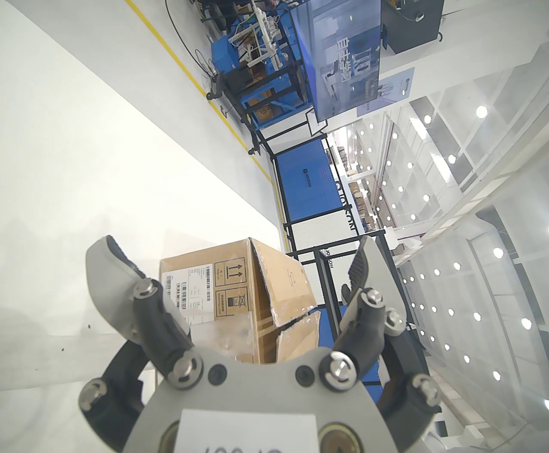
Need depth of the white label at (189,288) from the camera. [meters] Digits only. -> 0.284
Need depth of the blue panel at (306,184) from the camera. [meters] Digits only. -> 3.679
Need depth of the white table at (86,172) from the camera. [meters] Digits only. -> 0.256
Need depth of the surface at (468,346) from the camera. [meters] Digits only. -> 4.218
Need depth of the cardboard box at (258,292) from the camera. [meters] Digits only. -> 0.257
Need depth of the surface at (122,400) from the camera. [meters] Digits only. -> 0.066
